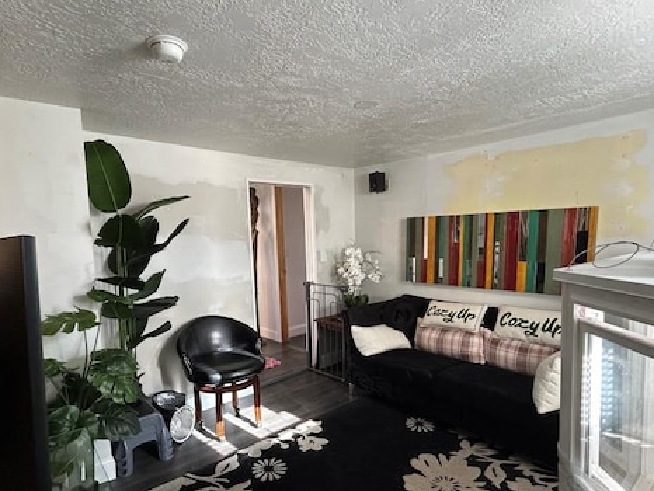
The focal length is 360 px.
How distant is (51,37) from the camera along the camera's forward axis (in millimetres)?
1316

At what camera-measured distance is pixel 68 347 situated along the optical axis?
6.38 feet

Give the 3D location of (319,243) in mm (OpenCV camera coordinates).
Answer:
(-116, -9, 4160)

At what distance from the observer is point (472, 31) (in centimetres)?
151

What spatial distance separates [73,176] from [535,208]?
3345mm

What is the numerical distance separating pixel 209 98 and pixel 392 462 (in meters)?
2.44

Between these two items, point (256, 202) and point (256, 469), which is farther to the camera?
point (256, 202)

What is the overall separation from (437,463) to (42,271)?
262cm

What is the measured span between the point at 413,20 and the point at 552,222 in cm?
228

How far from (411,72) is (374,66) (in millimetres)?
211

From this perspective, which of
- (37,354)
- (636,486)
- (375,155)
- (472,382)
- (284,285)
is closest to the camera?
(37,354)

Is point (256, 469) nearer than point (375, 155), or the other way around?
point (256, 469)

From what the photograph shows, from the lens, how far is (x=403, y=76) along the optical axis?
6.12 ft

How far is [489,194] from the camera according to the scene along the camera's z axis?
3.39 meters

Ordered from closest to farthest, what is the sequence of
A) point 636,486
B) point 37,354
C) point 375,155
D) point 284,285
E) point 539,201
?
point 37,354, point 636,486, point 539,201, point 375,155, point 284,285

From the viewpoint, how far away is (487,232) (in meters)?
3.36

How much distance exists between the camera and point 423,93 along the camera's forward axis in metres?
2.12

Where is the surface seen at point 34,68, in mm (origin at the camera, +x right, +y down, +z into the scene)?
(-1285, -772, 1524)

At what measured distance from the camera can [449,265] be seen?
359cm

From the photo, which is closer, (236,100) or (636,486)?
(636,486)

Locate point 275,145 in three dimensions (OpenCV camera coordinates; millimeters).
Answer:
(-456, -838, 3109)

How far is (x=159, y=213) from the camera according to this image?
112 inches

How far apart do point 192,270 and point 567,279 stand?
2742 millimetres
